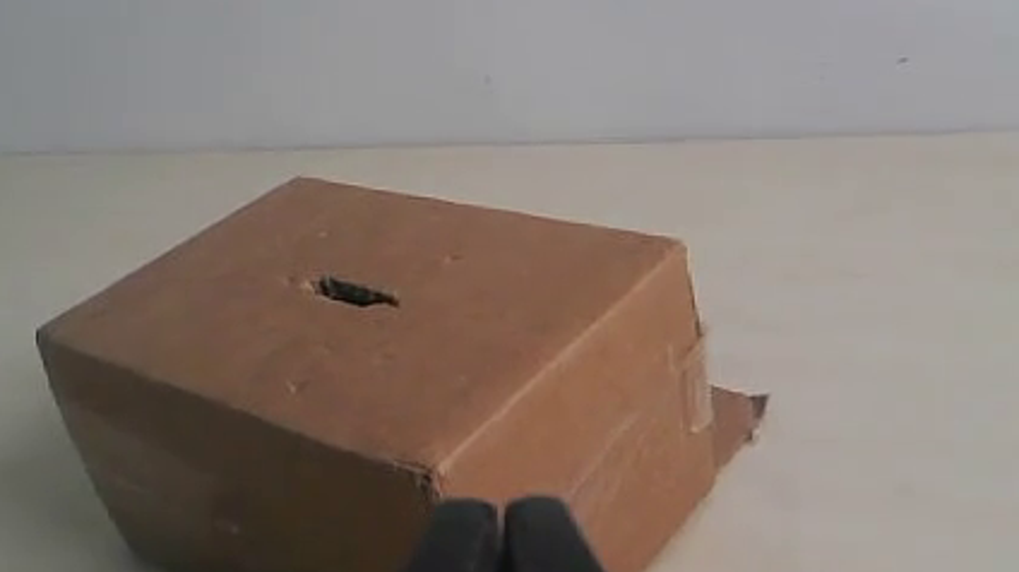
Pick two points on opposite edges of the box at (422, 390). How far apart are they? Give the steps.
Actual size ≈ 23.5 cm
Opposite edges: (85, 466), (700, 329)
Size in pixels = √((700 − 85)² + (466 − 329)²) = 630 px
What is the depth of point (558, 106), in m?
0.732
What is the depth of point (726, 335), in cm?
51.8
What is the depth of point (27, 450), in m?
0.560
